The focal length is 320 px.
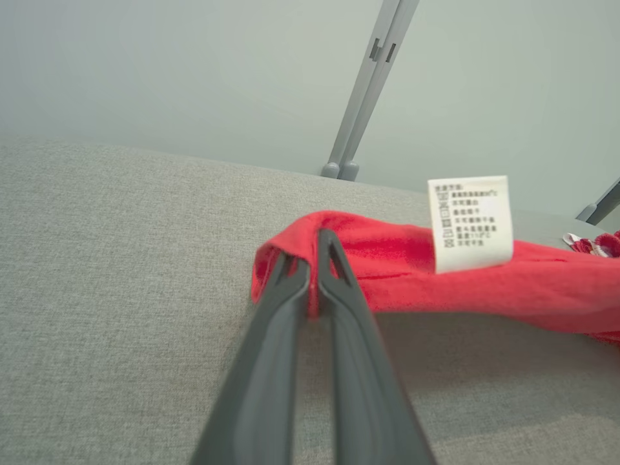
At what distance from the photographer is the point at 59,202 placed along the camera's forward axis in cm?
22.4

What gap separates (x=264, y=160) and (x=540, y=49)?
0.611 m

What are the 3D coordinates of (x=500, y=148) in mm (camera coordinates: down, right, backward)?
(-209, 472, -780)

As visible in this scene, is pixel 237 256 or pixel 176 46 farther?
pixel 176 46

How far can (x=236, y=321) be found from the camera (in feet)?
0.634

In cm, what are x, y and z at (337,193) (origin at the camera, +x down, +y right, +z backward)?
(-4.4, 3.0, -35.6)

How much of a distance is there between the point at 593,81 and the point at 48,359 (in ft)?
3.439

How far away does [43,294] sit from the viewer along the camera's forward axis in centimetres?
17.1

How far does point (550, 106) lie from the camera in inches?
28.67

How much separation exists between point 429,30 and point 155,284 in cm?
62.4

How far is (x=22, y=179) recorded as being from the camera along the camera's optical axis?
9.21 inches

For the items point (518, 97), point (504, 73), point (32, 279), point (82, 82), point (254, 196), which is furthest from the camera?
point (518, 97)

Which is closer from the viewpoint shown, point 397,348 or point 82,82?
point 397,348

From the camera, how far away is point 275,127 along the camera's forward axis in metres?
0.603

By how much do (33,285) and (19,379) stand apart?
0.056m

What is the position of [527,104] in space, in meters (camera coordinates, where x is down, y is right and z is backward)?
(-0.291, 0.495, -0.710)

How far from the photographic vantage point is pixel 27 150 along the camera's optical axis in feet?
0.880

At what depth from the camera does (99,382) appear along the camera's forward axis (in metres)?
0.149

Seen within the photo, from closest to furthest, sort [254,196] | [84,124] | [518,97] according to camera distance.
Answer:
[254,196] < [84,124] < [518,97]

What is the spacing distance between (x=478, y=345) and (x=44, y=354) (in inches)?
10.63

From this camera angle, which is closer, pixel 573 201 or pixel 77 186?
pixel 77 186

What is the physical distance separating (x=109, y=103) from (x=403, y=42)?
526 mm

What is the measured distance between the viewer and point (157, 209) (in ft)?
0.807
